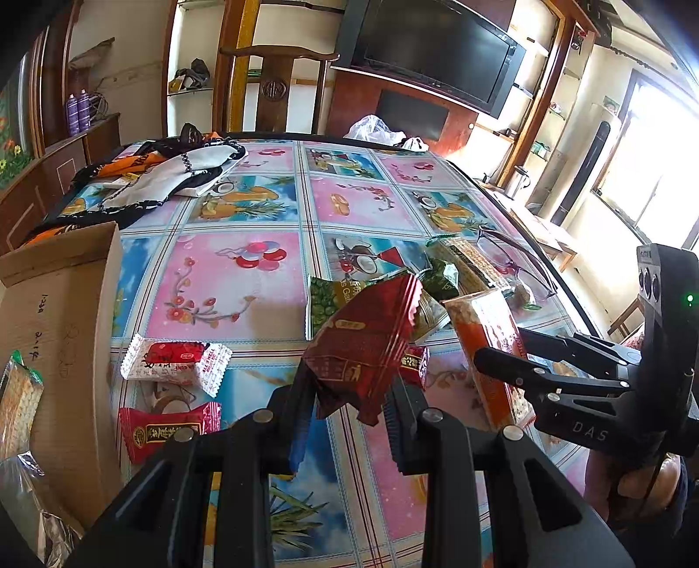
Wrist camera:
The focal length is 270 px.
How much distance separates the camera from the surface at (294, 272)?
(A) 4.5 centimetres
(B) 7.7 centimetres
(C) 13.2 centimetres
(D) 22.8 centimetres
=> D
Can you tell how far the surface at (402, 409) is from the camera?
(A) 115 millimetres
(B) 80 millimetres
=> B
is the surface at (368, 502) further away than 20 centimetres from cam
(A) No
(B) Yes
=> A
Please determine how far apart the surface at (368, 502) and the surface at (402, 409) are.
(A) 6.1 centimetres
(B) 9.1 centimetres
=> B
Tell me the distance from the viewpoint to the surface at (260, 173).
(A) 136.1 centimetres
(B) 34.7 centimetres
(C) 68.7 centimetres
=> B
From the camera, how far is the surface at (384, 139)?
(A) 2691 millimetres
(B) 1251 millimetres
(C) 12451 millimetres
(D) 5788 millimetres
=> B
